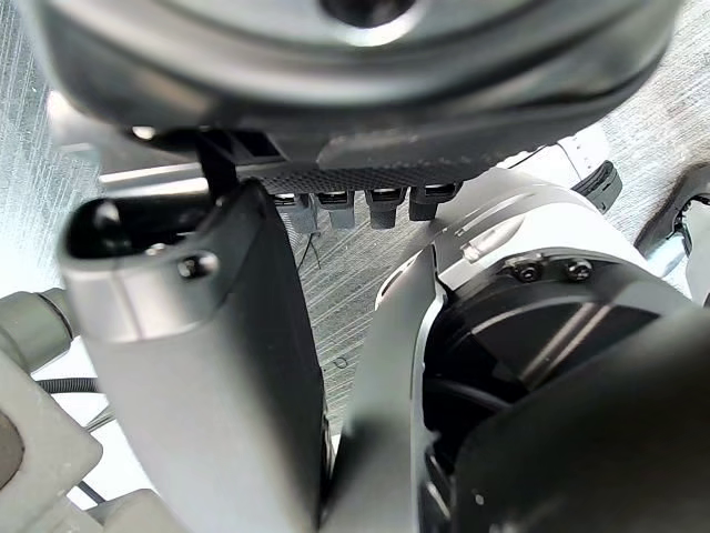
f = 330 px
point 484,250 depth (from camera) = 6 inches
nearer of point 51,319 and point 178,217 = point 178,217
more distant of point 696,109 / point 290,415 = point 696,109
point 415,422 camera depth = 3 inches
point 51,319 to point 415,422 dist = 14 inches
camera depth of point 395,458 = 3 inches
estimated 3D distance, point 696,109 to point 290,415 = 30 inches
